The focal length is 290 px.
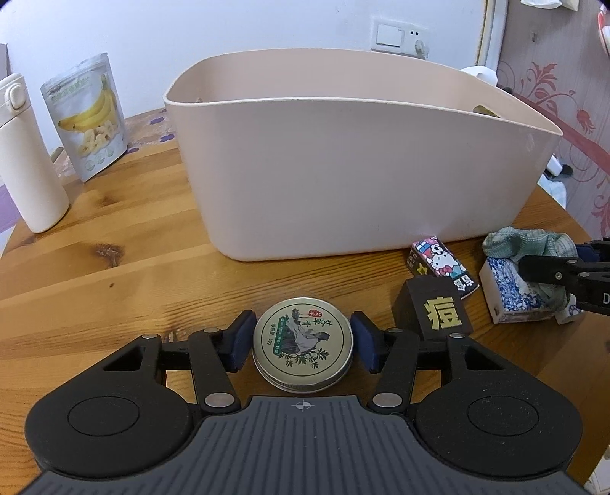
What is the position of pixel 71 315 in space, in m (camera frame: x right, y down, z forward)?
(-0.177, 0.051, 0.160)

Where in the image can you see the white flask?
(27, 160)

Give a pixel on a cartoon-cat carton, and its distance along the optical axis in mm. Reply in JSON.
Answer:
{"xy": [444, 266], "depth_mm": 171}

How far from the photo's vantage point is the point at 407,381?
0.07 m

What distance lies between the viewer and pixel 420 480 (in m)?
0.04

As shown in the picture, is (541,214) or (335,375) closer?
(335,375)

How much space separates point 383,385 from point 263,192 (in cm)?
11.0

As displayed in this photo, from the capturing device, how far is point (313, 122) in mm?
114

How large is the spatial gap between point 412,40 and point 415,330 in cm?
70.7

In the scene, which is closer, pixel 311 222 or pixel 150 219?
pixel 311 222

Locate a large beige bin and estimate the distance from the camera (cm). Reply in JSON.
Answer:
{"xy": [343, 182], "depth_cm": 14.4}

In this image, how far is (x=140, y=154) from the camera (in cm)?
32.5

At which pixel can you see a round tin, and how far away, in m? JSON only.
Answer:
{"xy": [303, 344], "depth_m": 0.128}

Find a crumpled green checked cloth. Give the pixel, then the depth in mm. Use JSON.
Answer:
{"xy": [532, 243], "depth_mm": 150}

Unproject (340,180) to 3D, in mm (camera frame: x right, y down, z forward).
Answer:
(19, -36, 143)

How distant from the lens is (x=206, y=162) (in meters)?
0.13

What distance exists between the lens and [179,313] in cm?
17.1

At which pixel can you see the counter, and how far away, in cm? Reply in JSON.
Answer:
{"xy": [114, 274], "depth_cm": 18.9}

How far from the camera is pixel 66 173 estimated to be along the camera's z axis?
31.1cm

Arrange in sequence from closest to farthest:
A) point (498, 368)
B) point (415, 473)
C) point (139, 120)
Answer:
point (415, 473) < point (498, 368) < point (139, 120)

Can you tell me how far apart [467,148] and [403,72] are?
209mm

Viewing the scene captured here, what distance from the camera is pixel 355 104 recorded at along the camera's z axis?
4.27 inches

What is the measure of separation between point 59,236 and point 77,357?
0.512ft
